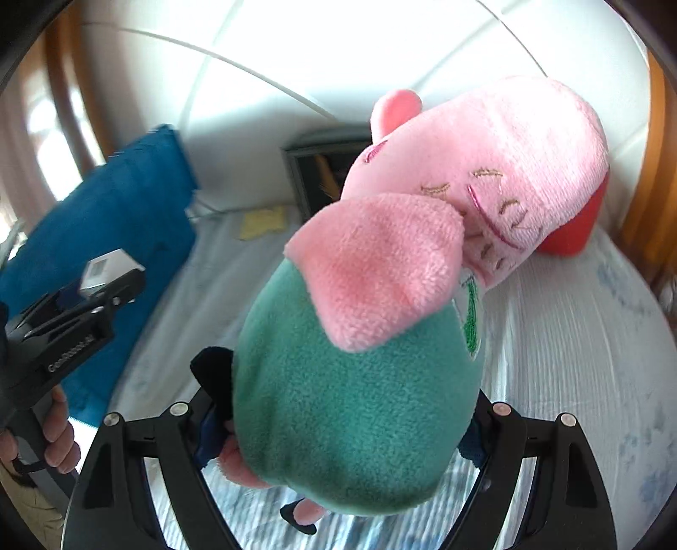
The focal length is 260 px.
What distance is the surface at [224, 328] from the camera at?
391 millimetres
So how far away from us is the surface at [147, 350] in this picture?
360 millimetres
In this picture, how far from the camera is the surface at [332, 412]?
61 millimetres
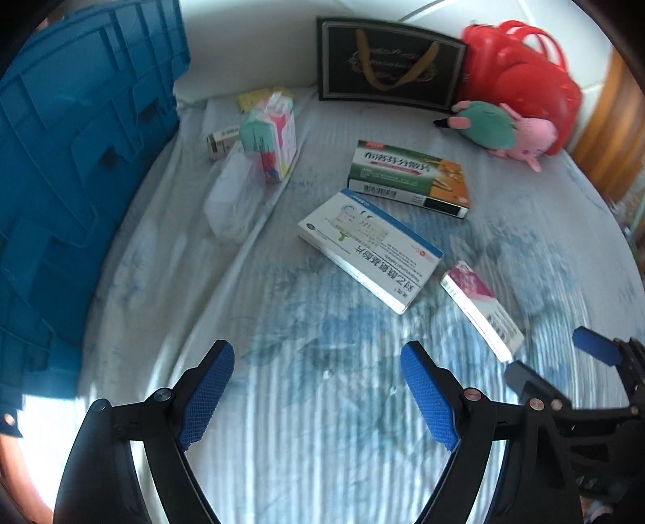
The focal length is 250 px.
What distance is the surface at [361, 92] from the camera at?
373 millimetres
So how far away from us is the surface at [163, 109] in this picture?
251 millimetres
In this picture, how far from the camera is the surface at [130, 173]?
236 millimetres
